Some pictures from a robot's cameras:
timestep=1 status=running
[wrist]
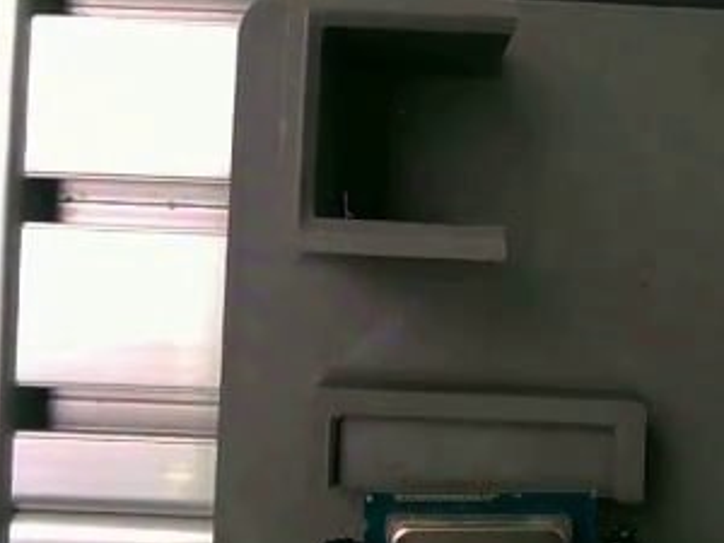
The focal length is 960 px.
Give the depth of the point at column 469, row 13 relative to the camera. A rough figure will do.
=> 138 millimetres
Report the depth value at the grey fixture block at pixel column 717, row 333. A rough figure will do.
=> 173 millimetres
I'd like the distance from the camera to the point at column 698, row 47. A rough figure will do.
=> 172 millimetres
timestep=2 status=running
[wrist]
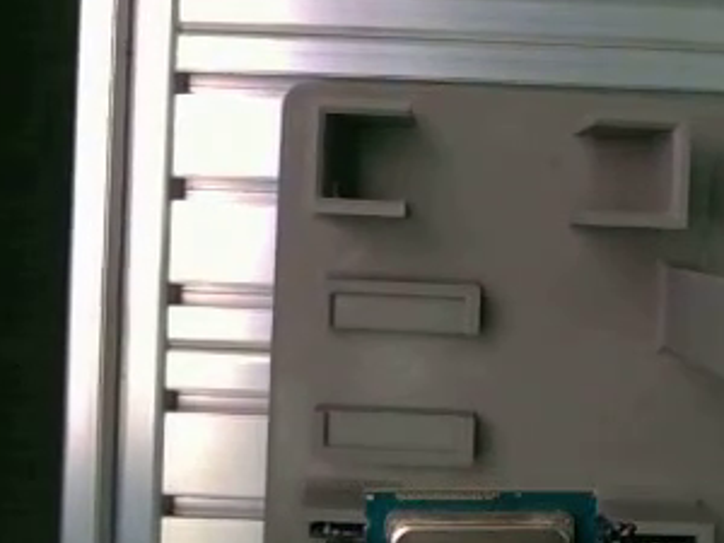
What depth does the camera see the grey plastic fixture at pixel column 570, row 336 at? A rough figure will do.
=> 351 millimetres
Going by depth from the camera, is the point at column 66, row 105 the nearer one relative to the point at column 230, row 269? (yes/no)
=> no
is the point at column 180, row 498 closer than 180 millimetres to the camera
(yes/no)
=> no
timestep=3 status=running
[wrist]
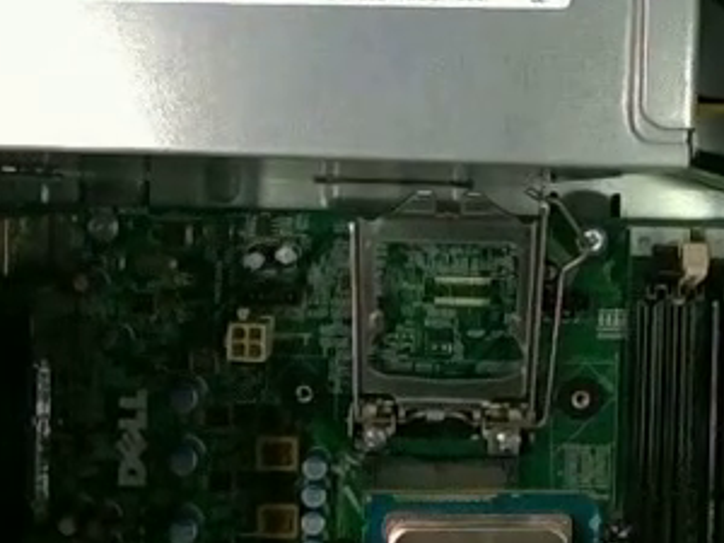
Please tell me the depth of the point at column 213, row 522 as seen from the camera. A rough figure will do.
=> 268 millimetres
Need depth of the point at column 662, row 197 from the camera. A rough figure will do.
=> 263 millimetres
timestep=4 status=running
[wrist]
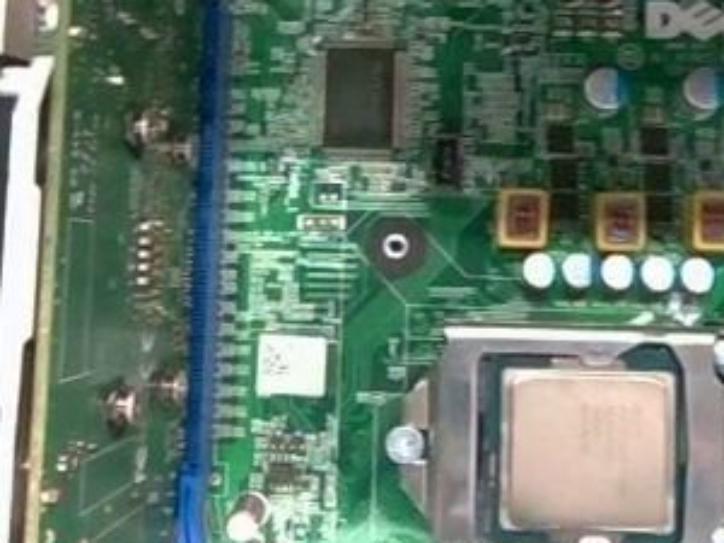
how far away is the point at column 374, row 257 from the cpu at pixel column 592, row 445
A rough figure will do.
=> 55 millimetres
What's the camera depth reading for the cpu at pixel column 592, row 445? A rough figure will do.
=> 180 millimetres
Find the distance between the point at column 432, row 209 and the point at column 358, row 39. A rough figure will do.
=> 37 millimetres
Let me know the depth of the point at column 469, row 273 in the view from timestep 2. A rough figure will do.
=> 351 millimetres
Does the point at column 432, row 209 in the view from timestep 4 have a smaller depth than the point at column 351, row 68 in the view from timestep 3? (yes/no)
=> no
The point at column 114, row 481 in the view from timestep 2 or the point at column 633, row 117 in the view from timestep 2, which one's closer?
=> the point at column 633, row 117 in the view from timestep 2
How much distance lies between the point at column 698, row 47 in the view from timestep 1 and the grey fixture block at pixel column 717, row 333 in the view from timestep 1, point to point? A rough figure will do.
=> 54 millimetres
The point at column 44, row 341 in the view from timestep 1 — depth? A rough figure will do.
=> 188 millimetres
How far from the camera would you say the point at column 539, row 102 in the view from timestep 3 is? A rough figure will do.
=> 116 millimetres
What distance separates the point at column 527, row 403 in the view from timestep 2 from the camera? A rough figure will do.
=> 353 millimetres
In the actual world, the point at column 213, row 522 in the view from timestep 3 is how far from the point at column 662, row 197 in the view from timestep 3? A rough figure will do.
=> 153 millimetres
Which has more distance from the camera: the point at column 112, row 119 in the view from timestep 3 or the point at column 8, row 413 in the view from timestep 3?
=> the point at column 8, row 413 in the view from timestep 3
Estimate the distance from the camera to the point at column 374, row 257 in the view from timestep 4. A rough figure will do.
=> 188 millimetres
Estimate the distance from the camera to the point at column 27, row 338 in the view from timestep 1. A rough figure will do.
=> 188 millimetres
